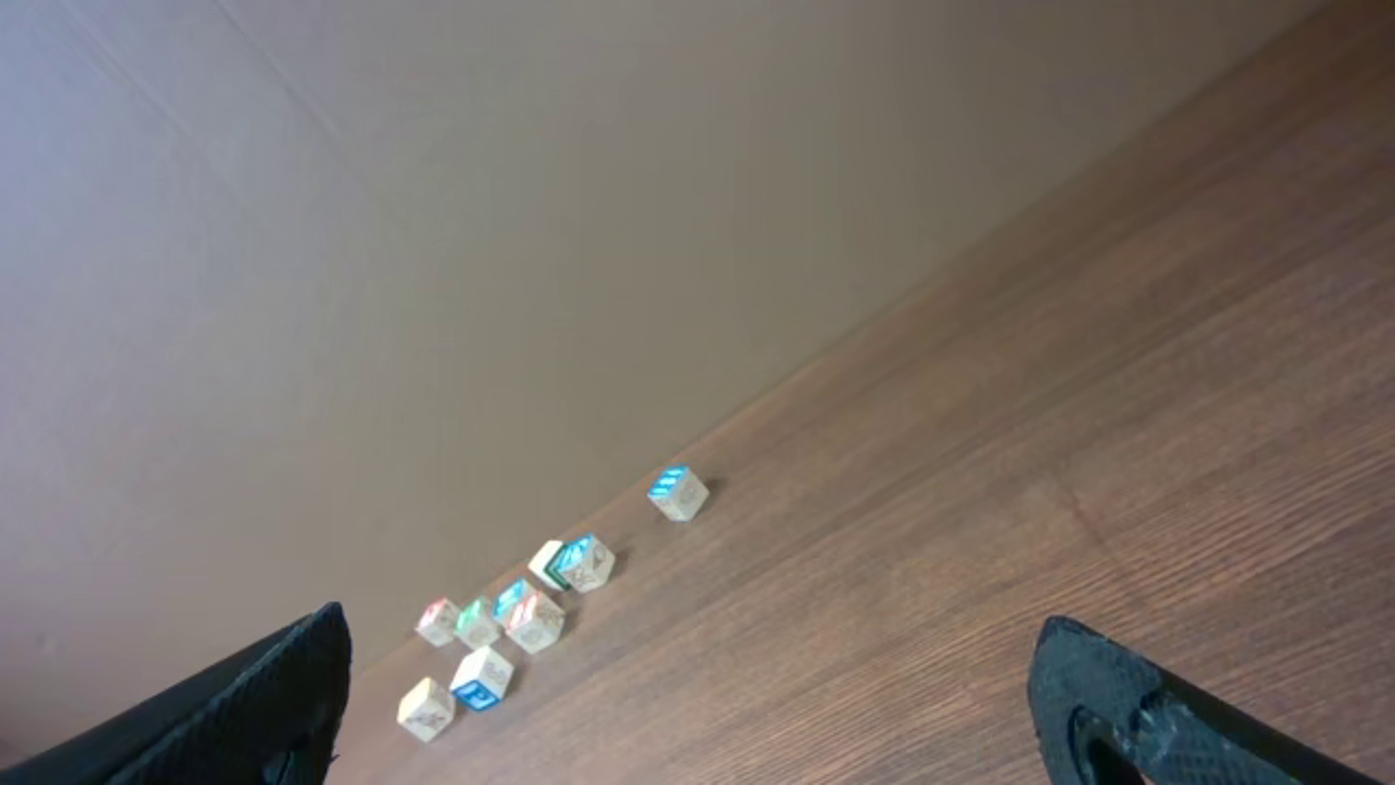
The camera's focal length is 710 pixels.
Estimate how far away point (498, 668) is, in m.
0.536
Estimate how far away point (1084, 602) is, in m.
0.279
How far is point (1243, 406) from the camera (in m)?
0.299
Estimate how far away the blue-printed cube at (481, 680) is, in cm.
50.4
